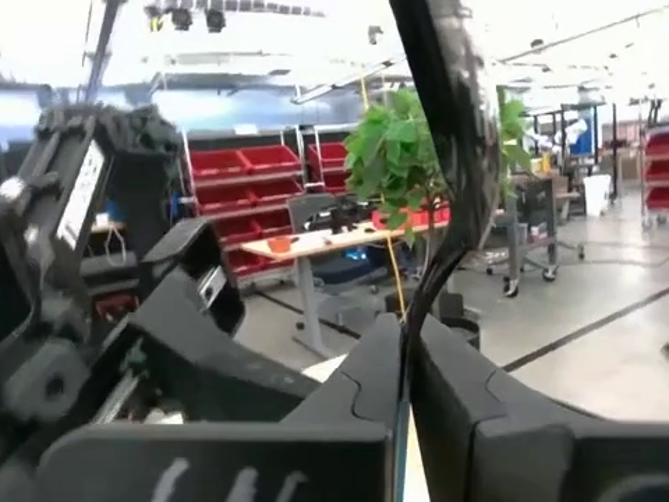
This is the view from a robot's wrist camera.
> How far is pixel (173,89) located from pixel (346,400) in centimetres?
488.1 centimeters.
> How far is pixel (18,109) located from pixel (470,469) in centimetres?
500.7 centimeters.
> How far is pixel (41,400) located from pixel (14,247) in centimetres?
4.3 centimeters.
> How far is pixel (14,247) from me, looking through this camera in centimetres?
12.9 centimeters.
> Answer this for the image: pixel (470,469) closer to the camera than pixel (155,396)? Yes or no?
Yes.
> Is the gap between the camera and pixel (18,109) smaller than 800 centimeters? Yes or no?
Yes.
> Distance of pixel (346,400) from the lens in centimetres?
6.3 centimeters.
